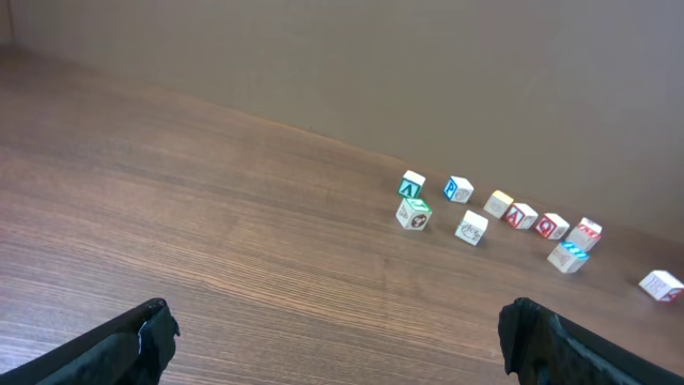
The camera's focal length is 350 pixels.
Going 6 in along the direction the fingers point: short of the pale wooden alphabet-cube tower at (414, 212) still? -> Yes
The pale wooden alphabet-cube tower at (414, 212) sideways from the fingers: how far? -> Right 8.8 cm
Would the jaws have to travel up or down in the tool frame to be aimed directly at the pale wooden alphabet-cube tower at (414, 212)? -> Down
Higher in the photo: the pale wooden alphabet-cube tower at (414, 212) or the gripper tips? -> The pale wooden alphabet-cube tower at (414, 212)
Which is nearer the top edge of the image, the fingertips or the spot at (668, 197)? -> The spot at (668, 197)
